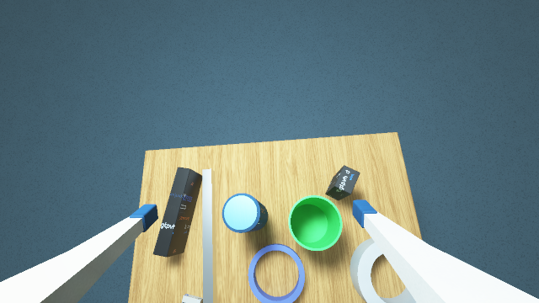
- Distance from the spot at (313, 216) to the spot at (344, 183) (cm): 11.1 centimeters
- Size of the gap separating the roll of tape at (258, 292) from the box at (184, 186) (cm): 12.7 centimeters
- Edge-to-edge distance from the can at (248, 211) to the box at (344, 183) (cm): 11.3 centimeters
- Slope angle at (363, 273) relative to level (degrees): 0°
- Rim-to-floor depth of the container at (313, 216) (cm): 10.9 centimeters
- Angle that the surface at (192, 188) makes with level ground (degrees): 90°
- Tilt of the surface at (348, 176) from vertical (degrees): 90°
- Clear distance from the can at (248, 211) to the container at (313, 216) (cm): 3.8 centimeters
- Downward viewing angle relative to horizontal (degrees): 72°
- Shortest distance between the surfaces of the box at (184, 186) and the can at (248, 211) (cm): 9.0 centimeters
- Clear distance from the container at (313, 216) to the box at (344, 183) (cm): 2.5 centimeters
